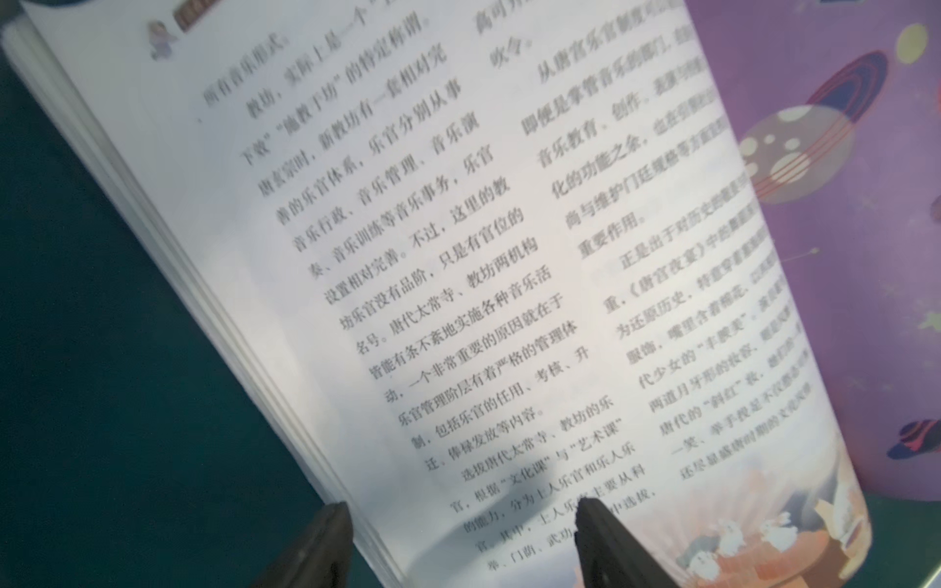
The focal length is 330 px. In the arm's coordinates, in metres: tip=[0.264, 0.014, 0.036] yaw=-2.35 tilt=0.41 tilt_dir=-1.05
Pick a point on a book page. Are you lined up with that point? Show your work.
Book page: at (452, 197)
Where the gripper would land: (462, 467)
Gap right in the picture ≈ -0.004 m
Gap up in the picture ≈ 0.077 m
Picture right, in the arm's axes = (cos(yaw), sin(yaw)) = (cos(-2.35), sin(-2.35)) = (-0.703, -0.711)
Picture up, in the arm's axes = (-sin(yaw), cos(yaw)) = (0.711, -0.703)
Move = gap right × picture right + gap up × picture up = -0.004 × (-0.703, -0.711) + 0.077 × (0.711, -0.703) = (0.058, -0.051) m
Goal = tip + move = (0.264, 0.014) + (0.058, -0.051) = (0.322, -0.037) m
Length of the move = √(0.058² + (-0.051)²) = 0.077 m
Lined up (within 0.02 m)? 0.077 ≥ 0.02, so no
